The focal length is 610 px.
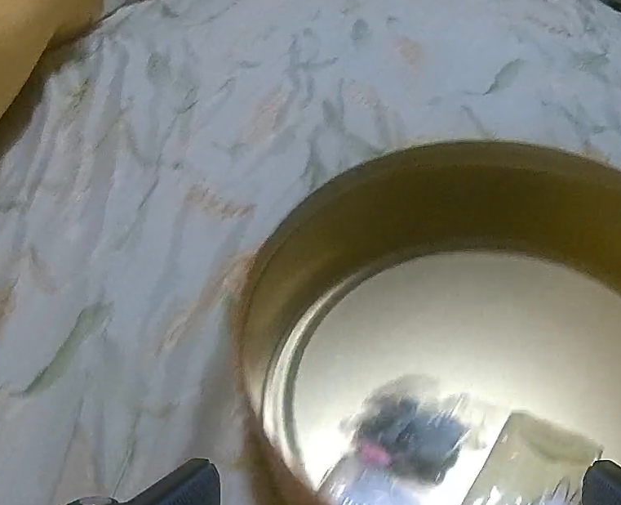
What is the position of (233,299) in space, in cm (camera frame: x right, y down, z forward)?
(-4.8, 2.8, 37.8)

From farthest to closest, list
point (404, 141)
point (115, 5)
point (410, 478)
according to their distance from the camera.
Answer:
point (115, 5)
point (404, 141)
point (410, 478)

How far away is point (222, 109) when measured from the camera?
57.3 centimetres

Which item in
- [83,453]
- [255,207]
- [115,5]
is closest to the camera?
[83,453]

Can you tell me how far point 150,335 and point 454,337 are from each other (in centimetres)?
18.6

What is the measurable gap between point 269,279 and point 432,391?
10.9 centimetres

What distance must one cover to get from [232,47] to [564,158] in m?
0.436

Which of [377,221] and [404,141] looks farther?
[404,141]

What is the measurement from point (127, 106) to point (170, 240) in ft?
0.733

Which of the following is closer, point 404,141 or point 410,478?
point 410,478

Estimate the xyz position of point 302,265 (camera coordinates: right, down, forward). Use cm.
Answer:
(-0.5, 0.7, 36.0)

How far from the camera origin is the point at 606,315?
357 mm

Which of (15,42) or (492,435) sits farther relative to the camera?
(15,42)

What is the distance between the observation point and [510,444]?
0.894 ft

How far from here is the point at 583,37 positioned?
67.8 centimetres

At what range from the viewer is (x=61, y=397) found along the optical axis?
1.095 ft

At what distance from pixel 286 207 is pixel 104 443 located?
215mm

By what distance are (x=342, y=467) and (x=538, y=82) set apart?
0.455 m

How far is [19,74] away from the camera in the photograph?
22.72 inches

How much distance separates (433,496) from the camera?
0.265 m

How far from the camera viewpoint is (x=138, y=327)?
37.1cm

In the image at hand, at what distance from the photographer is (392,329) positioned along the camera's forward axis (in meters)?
0.367

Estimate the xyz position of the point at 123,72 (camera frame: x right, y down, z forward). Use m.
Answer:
(-0.213, -0.203, 0.644)
